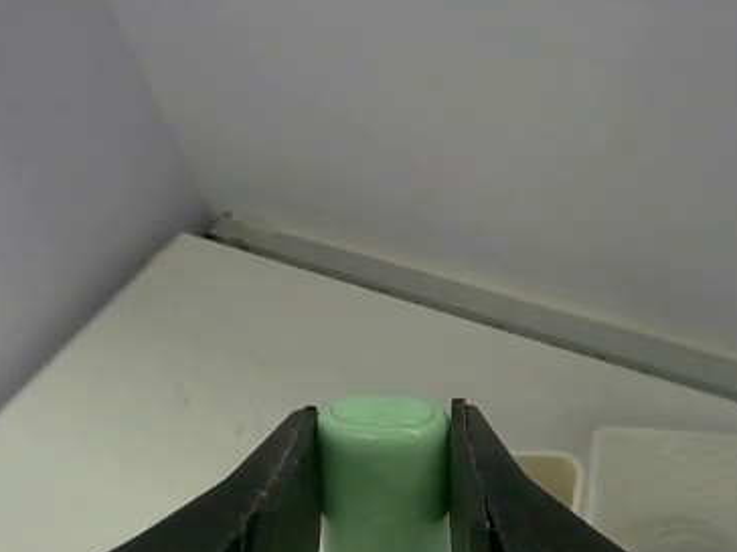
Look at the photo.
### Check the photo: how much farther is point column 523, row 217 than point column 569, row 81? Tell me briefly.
By about 8.9 centimeters.

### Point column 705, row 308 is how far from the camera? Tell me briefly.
46.4 centimeters.

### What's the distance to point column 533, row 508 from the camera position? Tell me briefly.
Roughly 9.2 centimeters.

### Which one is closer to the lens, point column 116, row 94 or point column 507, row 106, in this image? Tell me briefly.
Pretty sure it's point column 507, row 106.

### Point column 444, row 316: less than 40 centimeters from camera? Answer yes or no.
no

